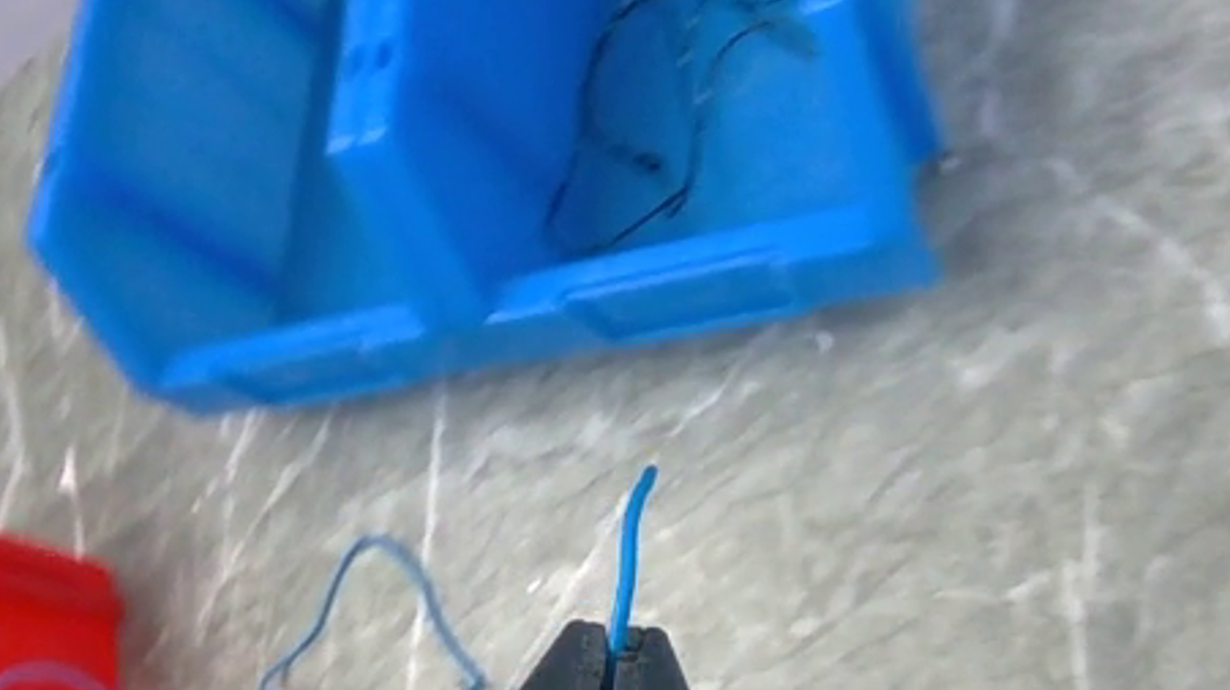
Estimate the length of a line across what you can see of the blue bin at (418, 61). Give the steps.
Real size: about 31.0 cm
Edges: (53, 135), (934, 135)
Apparent size = 934 - 53 = 881 px
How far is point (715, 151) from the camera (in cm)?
42.9
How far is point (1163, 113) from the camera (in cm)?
36.3
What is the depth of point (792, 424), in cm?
38.8
